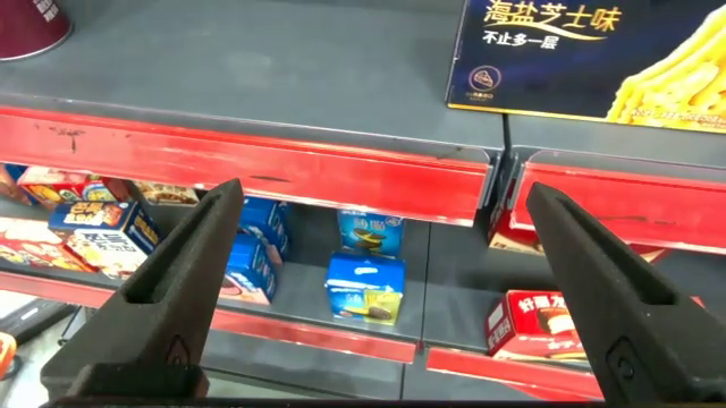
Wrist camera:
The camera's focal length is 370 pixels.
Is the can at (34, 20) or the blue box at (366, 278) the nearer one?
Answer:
The can, by the look of it.
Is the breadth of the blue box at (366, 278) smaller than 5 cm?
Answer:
no
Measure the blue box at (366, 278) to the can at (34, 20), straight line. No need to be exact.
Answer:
About 15 in.
